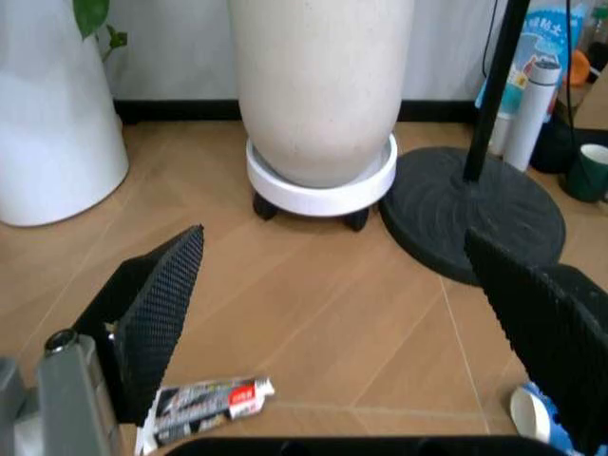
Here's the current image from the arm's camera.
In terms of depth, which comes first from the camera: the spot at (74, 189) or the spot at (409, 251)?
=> spot at (409, 251)
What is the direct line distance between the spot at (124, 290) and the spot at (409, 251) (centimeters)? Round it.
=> 68
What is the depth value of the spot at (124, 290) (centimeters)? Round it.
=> 8
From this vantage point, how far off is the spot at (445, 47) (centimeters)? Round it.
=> 102
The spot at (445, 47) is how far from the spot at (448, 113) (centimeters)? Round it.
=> 17
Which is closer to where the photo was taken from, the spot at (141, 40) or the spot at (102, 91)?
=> spot at (102, 91)
